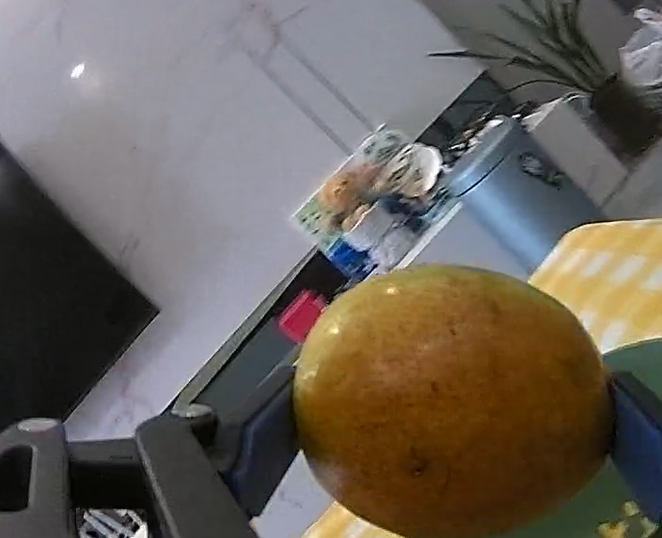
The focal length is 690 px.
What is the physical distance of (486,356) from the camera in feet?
0.369

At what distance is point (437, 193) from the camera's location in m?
1.955

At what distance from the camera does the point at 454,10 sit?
2076 mm

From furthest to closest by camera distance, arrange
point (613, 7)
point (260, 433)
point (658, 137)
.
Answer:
point (613, 7)
point (658, 137)
point (260, 433)

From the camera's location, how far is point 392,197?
6.523ft

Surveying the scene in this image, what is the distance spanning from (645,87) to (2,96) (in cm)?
193.5

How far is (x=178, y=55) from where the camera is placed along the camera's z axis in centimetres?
198.7

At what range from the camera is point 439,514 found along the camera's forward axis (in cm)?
11.5

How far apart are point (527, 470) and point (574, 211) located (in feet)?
5.283

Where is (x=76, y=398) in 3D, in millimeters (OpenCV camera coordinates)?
(-740, 374, 1923)

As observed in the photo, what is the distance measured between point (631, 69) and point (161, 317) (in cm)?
156.9

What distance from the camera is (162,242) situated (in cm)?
200.4

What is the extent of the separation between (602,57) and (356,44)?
0.812 meters

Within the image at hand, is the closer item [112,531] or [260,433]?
[260,433]

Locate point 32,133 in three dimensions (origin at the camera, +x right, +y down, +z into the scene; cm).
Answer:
(-90.1, -38.0, 194.6)

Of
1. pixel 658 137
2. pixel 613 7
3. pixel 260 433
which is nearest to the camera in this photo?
pixel 260 433

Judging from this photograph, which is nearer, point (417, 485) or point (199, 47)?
point (417, 485)

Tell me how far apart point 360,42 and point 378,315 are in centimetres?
203.7

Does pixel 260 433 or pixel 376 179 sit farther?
pixel 376 179

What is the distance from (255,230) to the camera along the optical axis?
2.035 metres

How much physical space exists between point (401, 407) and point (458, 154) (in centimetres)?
197.2

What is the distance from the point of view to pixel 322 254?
2.063 m

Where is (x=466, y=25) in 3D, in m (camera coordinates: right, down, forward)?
(0.409, -0.754, 2.077)
